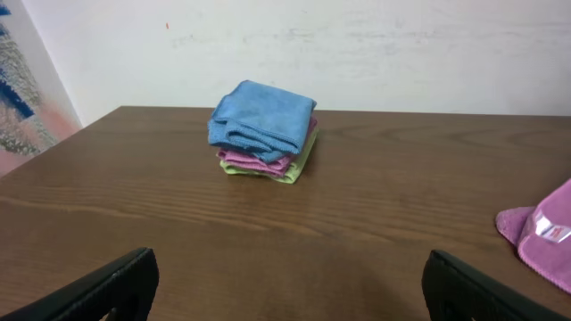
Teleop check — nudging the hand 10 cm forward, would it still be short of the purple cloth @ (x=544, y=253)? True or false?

True

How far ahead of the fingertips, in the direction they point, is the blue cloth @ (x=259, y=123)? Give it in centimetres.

28.8

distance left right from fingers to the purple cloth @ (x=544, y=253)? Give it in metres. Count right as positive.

0.254

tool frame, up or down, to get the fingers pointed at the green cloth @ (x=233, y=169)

down

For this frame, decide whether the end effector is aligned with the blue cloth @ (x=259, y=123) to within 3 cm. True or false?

False

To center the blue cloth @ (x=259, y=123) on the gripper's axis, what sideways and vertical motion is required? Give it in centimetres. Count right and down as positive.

[-3.7, 5.0]

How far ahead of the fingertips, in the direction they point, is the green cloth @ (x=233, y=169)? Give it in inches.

12.0

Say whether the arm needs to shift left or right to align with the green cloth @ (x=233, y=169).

left

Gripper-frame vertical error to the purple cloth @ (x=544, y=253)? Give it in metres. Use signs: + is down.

0.135

